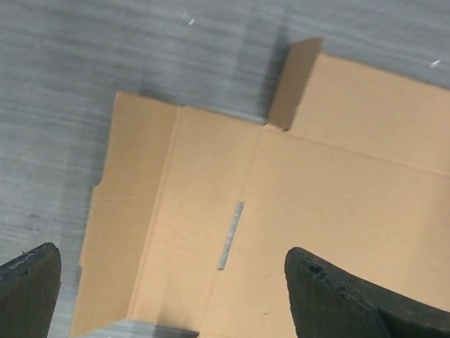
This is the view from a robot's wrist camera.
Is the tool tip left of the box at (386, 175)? yes
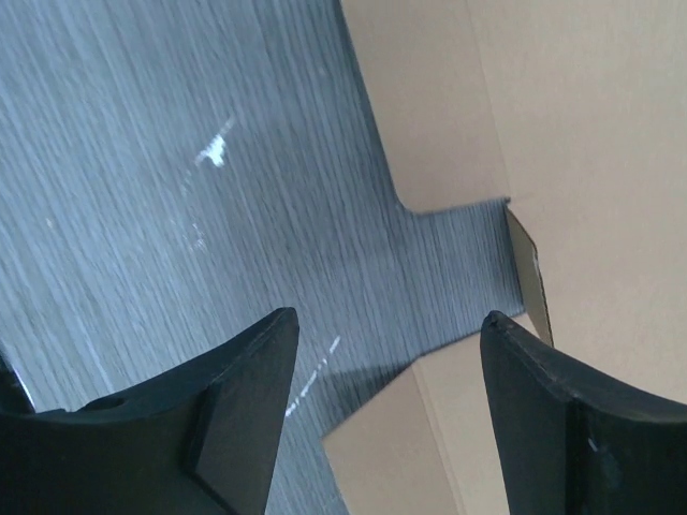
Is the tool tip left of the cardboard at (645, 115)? yes
